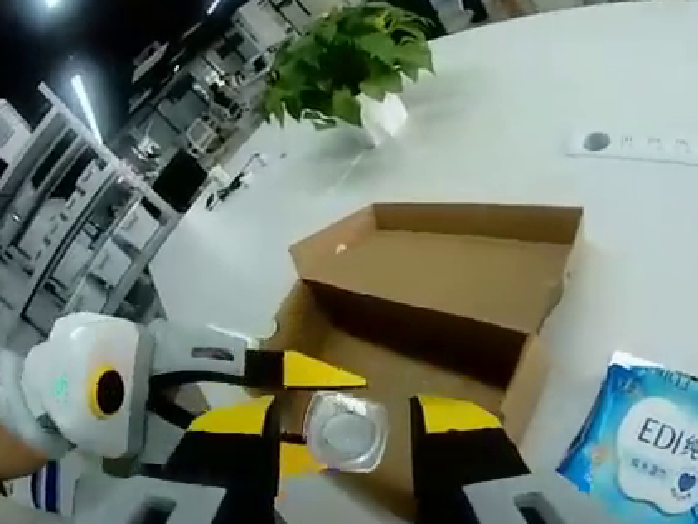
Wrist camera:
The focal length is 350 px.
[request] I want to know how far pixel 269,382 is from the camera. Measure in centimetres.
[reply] About 17.8 centimetres.
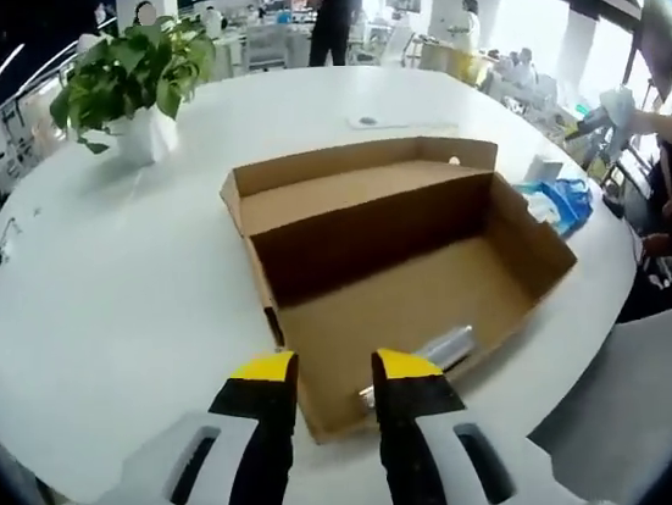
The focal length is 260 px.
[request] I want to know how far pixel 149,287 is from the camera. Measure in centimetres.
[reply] About 25.1 centimetres.
